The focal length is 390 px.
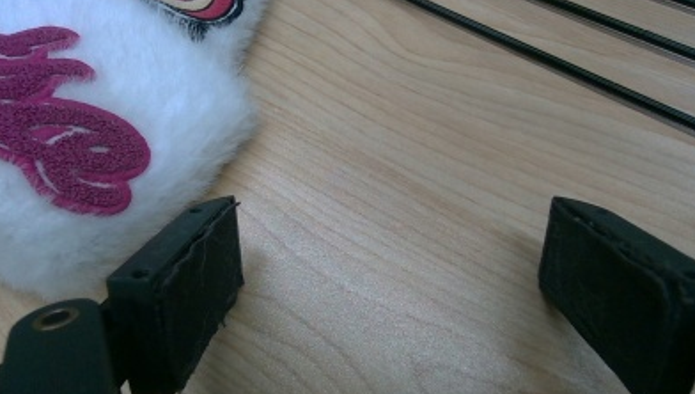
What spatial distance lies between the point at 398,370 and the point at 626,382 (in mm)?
46

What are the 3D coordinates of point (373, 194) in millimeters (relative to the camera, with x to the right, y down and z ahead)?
(8, -1, 114)

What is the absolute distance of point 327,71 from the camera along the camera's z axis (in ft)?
0.452

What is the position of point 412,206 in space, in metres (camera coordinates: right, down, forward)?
(0.019, 0.003, 0.112)

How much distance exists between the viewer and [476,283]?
0.331 ft

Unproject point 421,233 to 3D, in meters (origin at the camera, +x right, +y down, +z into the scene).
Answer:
(0.021, 0.010, 0.108)

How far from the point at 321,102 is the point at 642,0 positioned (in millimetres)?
138

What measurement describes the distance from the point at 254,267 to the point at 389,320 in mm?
38

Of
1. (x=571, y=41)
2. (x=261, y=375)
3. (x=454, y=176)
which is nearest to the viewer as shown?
(x=261, y=375)

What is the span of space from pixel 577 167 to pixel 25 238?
158mm

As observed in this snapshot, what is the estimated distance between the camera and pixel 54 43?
123 millimetres

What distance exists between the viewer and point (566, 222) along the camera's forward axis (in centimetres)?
7.7

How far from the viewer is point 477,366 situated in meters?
0.091

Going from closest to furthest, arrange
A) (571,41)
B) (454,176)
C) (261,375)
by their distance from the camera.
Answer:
(261,375) < (454,176) < (571,41)

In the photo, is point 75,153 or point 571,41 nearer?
point 75,153

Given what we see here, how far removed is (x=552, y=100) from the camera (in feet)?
0.423

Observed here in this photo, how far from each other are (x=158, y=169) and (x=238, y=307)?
4.9 centimetres

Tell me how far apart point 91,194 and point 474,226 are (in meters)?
0.108

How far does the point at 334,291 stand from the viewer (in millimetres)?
101

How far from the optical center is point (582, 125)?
0.405ft

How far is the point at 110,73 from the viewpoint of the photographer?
4.86 inches

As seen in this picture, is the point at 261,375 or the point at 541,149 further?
the point at 541,149

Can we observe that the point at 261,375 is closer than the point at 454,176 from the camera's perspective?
Yes
